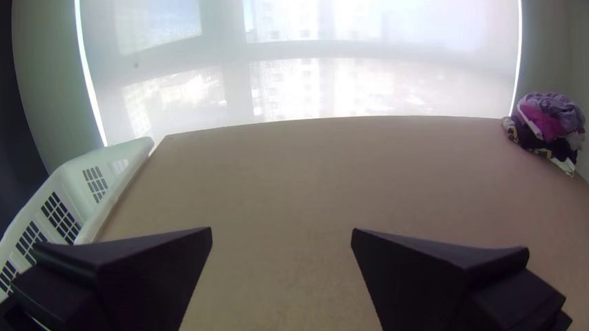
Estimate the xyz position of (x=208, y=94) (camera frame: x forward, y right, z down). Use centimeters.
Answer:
(70.4, -27.2, -23.0)

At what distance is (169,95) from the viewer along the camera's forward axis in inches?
26.99

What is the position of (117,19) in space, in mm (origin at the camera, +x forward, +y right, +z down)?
(515, -574, -497)

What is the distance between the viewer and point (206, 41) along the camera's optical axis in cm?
61.8

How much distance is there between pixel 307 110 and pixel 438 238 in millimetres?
606

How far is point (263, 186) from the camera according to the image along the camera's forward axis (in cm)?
34.6

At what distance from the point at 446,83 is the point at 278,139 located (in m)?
0.73

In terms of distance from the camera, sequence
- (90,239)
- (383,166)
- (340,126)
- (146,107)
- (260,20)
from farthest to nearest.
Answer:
(146,107) → (260,20) → (340,126) → (383,166) → (90,239)

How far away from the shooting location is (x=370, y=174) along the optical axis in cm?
36.1

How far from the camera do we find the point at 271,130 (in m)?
0.52

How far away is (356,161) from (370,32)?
1.664 feet

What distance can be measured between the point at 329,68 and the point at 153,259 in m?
0.74

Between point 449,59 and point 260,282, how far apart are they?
37.27 inches

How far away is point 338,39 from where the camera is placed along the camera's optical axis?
657 mm

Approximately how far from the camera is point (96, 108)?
65.2cm

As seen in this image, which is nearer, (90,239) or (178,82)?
(90,239)

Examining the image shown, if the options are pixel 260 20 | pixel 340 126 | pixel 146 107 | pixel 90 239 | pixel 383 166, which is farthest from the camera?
pixel 146 107

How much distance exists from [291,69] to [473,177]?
22.74 inches

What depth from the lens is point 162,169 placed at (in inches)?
15.79

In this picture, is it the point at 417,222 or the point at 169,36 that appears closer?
the point at 417,222

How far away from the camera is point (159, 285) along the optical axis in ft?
0.20

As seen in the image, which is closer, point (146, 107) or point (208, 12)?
point (208, 12)

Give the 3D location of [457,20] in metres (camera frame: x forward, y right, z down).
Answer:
(0.618, 0.629, -0.554)
